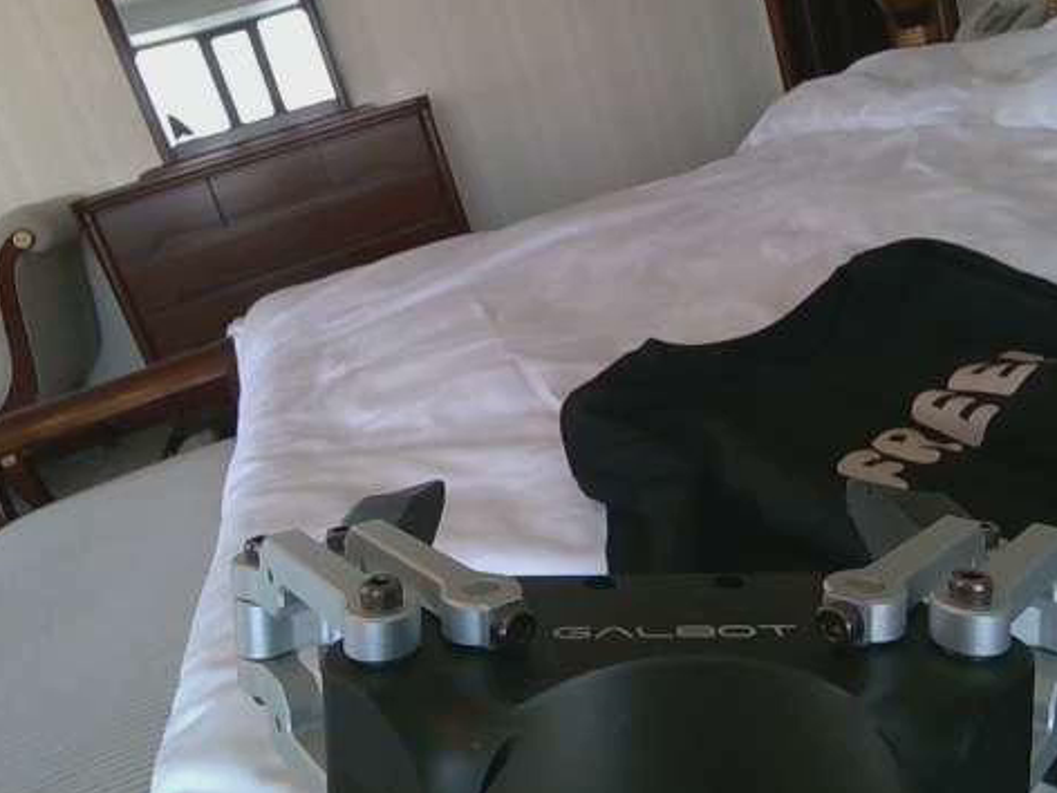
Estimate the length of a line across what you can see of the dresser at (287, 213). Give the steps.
Real size ~ 113.9 cm
Opposite edges: (112, 285), (441, 151)
Apparent size = sqrt((441 - 112)**2 + (285 - 151)**2) = 355 px
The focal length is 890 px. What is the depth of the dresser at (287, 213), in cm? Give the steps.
Depth = focal length * real size / apparent size = 890 * 113.9 / 355 = 285.6 cm
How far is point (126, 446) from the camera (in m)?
3.032
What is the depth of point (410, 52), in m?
3.397
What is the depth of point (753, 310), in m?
0.834
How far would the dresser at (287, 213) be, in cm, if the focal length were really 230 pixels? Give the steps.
Depth = focal length * real size / apparent size = 230 * 113.9 / 355 = 73.8 cm
